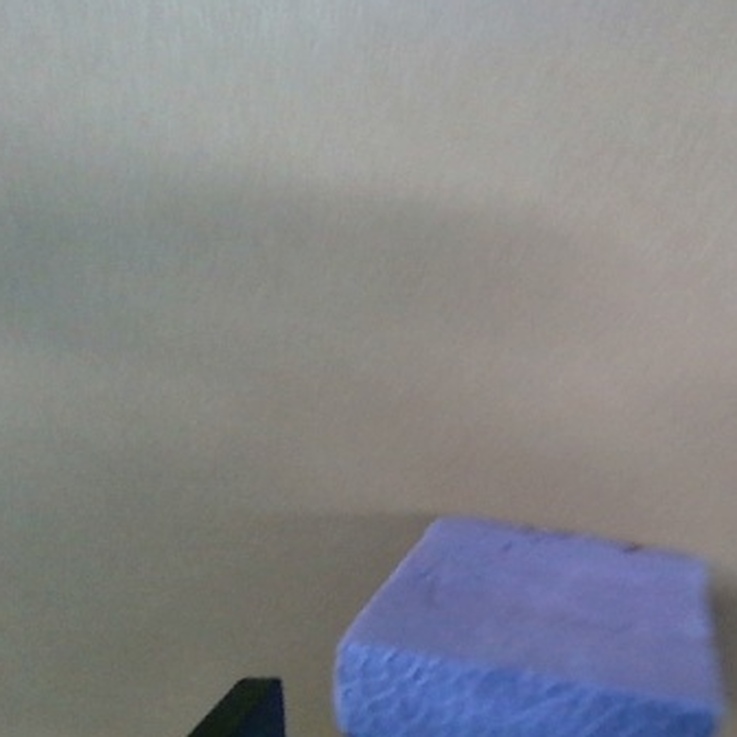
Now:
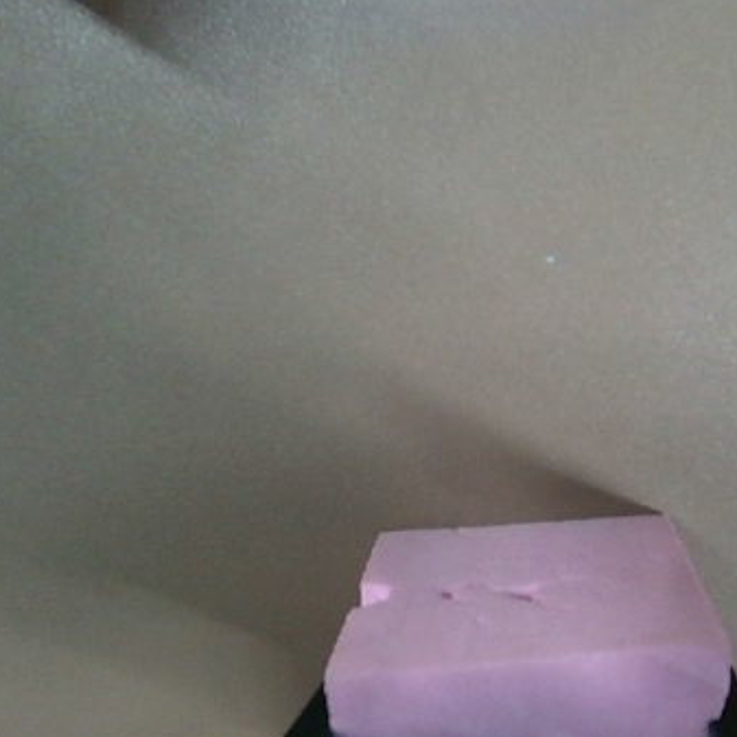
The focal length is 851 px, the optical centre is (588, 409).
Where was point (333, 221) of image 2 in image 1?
out of view
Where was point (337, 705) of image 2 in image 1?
moved
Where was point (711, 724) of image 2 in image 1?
on the gripper
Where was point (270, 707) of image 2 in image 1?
out of view
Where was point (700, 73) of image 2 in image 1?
out of view
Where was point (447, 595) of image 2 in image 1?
moved
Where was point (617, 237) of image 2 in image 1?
out of view
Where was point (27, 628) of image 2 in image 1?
out of view
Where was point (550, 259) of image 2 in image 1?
out of view
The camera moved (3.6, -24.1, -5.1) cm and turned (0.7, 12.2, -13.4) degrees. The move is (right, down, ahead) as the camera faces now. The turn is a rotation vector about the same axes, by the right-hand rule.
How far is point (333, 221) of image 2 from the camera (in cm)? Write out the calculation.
In image 1: out of view, so can't triangulate
Estimated depth ≈ 16.7 cm
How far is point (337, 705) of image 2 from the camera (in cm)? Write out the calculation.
In image 1: it moved, so can't triangulate
Estimated depth ≈ 12.3 cm
